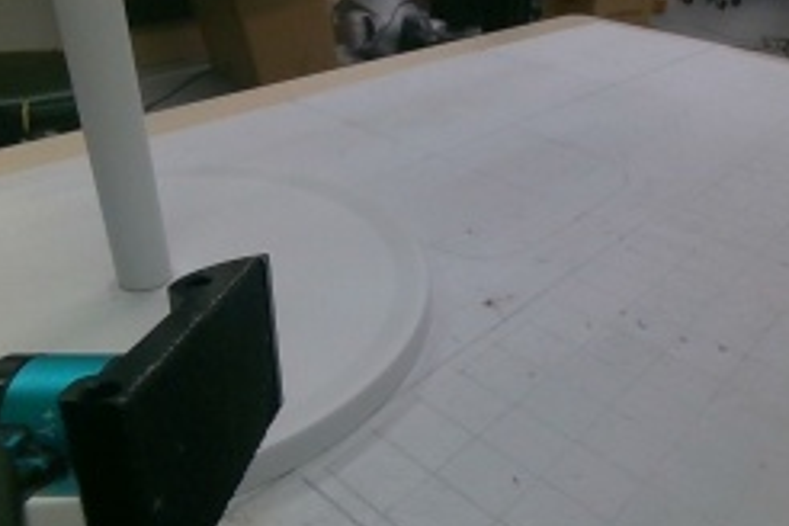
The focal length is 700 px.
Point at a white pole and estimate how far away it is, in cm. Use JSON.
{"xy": [133, 222], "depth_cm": 23.9}
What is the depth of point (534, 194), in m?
0.36
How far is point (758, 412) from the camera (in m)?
0.23
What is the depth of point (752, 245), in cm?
33.1
